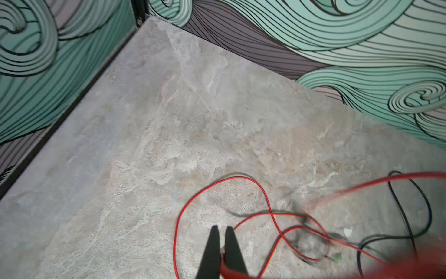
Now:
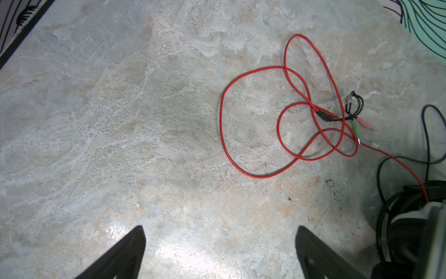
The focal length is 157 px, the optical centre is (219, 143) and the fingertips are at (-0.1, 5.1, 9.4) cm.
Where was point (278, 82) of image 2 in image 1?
[233, 190]
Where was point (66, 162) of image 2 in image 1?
out of view
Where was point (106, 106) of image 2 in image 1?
[58, 264]
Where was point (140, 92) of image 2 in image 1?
[94, 239]
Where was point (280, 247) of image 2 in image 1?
out of view
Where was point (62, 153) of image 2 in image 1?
out of view
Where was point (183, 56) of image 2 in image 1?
[138, 191]
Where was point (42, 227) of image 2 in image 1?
out of view
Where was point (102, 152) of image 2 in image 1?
out of view
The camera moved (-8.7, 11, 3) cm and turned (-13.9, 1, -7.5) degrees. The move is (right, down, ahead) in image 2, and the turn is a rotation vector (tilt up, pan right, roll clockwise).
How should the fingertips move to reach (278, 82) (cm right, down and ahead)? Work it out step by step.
Match in image 1: (233, 190)
Lens distortion: small, but non-square pixels can throw off triangulation
Depth ≈ 26.9 cm
Right of the camera ≈ 10.1 cm
Down from the camera ≈ -9.8 cm
From the fingertips = (right, down, depth) − fingertips = (10.1, -9.8, 26.9) − (-0.1, 5.1, 9.4) = (10.2, -14.9, 17.5) cm
Between the fingers? no
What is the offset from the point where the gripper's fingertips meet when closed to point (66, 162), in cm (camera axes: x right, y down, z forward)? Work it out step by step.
Match in image 1: out of view, so can't triangulate
Depth ≈ 18.1 cm
Right of the camera ≈ -17.8 cm
Down from the camera ≈ 2.1 cm
From the fingertips = (right, down, depth) − fingertips = (-17.8, 2.1, 18.1) − (-0.1, 5.1, 9.4) = (-17.7, -3.0, 8.7) cm
Between the fingers? no
